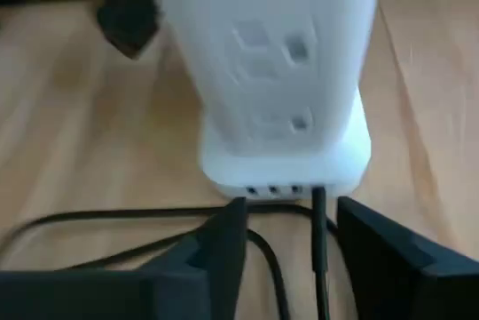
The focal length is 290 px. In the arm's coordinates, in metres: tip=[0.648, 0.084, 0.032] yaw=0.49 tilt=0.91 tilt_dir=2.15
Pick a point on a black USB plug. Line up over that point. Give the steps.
Black USB plug: at (318, 197)
Spot straight below the gripper: (297, 235)
Offset right in the picture ≈ 0.010 m
Offset up in the picture ≈ 0.010 m
Picture right, in the arm's axes = (cos(yaw), sin(yaw)) = (cos(0.49), sin(0.49)) = (0.882, 0.471)
Picture up, in the arm's axes = (-sin(yaw), cos(yaw)) = (-0.471, 0.882)
Move = offset right * picture right + offset up * picture up = 0.010 * (0.882, 0.471) + 0.010 * (-0.471, 0.882) = (0.004, 0.014) m
New position = tip + move = (0.648, 0.084) + (0.004, 0.014) = (0.652, 0.098) m
Length of the move = sqrt(0.004^2 + 0.014^2) = 0.015 m
Lined up before the move (within 0.02 m)? 0.015 < 0.02, so yes
